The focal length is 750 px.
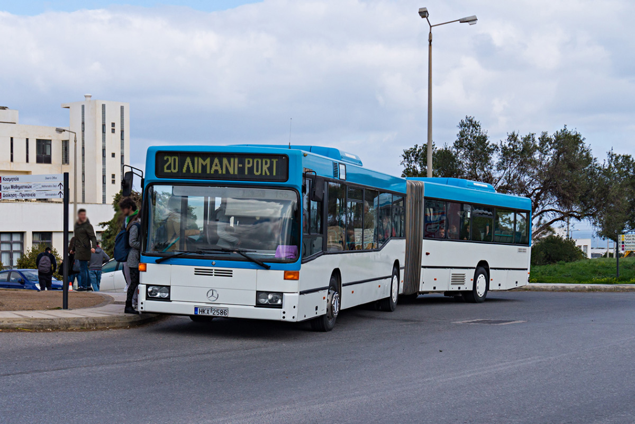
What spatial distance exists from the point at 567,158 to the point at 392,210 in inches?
1016

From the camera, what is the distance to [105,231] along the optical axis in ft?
167

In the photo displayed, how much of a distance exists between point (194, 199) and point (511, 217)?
12.3m

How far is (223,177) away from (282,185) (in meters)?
0.87

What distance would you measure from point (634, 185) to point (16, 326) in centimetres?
4774

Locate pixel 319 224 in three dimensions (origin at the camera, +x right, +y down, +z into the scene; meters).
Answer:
(0.03, 0.20, 11.45)

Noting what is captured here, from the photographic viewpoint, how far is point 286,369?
8516 mm

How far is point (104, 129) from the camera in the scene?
76.8 m

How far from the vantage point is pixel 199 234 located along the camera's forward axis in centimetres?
1070

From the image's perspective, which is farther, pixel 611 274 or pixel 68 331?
pixel 611 274

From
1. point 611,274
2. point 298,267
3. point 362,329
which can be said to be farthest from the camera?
point 611,274

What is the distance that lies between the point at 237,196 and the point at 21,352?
11.5 ft

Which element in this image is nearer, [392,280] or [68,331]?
[68,331]

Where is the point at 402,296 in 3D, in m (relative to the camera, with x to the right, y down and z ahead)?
(2.29, 2.26, 19.98)

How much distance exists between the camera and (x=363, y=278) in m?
13.7

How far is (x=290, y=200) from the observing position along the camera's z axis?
10.6 metres

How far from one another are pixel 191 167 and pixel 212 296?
74.6 inches

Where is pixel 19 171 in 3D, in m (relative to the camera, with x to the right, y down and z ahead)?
(-27.60, -3.75, 69.06)

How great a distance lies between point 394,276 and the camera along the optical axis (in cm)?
1582

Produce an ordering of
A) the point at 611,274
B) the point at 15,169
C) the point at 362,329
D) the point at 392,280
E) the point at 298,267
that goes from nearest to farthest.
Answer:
1. the point at 298,267
2. the point at 362,329
3. the point at 392,280
4. the point at 611,274
5. the point at 15,169

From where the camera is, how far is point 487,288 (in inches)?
779

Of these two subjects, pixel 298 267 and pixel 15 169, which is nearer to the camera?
pixel 298 267

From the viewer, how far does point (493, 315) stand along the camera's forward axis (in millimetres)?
15523
